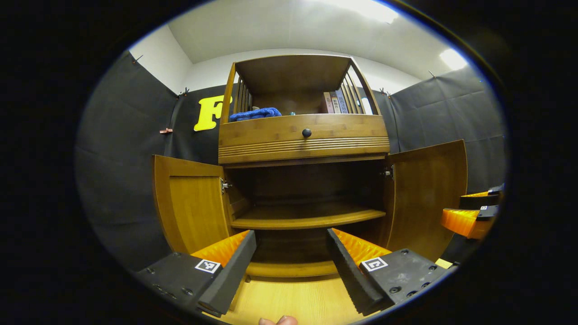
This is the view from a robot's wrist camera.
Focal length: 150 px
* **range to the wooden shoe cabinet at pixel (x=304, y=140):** 42.3 centimetres
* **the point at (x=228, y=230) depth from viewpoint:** 40.9 centimetres
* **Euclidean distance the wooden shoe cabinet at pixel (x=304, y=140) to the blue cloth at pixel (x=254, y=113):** 22.8 centimetres
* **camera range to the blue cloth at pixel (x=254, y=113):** 49.5 centimetres
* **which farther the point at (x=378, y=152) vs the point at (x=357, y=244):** the point at (x=378, y=152)
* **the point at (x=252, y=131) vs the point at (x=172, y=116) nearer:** the point at (x=252, y=131)
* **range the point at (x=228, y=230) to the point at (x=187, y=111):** 106.5 centimetres
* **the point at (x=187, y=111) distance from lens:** 87.3 centimetres
